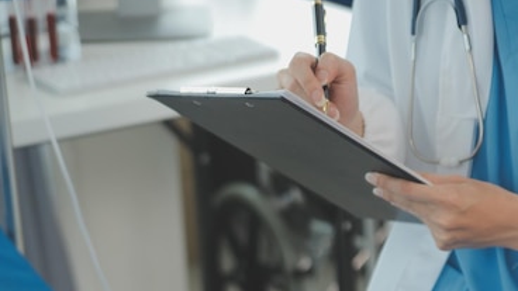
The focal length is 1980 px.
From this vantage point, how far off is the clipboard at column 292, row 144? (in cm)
Around 194 cm
